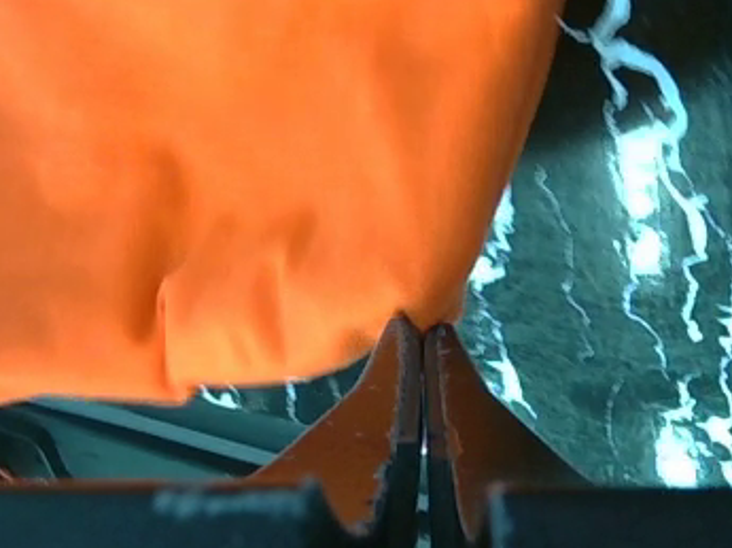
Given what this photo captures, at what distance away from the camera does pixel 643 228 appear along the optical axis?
208 mm

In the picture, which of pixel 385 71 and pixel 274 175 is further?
pixel 274 175

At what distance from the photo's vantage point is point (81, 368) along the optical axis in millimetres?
233

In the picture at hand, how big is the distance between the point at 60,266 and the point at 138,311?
0.028 meters

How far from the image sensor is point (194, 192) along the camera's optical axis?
0.778 feet

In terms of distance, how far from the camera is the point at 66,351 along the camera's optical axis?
0.769 feet

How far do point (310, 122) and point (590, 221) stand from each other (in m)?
0.078

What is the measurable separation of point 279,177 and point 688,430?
0.133 metres

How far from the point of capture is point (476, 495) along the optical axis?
2.94 inches

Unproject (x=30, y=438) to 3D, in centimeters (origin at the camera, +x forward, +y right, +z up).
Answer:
(50.9, -19.6, -9.6)

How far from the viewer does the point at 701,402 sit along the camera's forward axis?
22.3 centimetres

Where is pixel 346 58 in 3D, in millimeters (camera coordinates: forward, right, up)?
(204, -5, 53)

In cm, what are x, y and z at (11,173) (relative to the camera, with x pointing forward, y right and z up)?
(25.0, -10.3, 3.0)

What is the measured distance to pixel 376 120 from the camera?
190mm

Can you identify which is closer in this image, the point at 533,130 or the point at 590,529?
the point at 590,529

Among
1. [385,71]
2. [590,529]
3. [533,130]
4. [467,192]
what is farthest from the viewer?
[533,130]

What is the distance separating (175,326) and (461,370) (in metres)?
0.121

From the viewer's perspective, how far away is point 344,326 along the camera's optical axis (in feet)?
0.562

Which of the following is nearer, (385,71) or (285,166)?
(385,71)

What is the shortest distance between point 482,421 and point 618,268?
0.134 meters

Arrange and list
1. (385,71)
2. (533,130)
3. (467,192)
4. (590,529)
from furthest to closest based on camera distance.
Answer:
1. (533,130)
2. (385,71)
3. (467,192)
4. (590,529)

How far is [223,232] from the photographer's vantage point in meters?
0.225
